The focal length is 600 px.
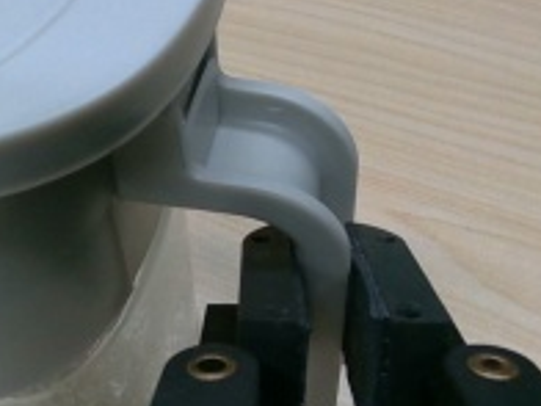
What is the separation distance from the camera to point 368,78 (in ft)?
0.821

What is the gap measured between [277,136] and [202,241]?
9.7 centimetres

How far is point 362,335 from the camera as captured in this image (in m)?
0.083

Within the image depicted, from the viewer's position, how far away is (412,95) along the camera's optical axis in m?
0.244

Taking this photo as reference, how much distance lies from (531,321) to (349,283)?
0.107 meters

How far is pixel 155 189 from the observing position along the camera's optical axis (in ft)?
0.258

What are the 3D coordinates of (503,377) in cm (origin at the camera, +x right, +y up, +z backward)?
(2.7, -2.0, -6.8)

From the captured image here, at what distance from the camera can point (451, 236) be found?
195 millimetres

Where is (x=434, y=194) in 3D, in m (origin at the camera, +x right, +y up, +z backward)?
(0.056, 0.003, -0.207)

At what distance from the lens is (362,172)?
213mm

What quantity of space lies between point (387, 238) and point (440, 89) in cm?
16.4

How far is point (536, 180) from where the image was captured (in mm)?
214

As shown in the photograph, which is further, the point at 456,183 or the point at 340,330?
the point at 456,183

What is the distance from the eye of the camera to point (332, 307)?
95 mm

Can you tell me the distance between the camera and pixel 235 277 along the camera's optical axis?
180 millimetres

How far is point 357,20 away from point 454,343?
228 mm

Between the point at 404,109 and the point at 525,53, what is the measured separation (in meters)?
0.072

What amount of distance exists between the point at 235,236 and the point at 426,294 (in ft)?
0.377

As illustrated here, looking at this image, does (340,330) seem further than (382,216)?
No

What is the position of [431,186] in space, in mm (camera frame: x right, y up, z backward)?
(56, 6, -210)
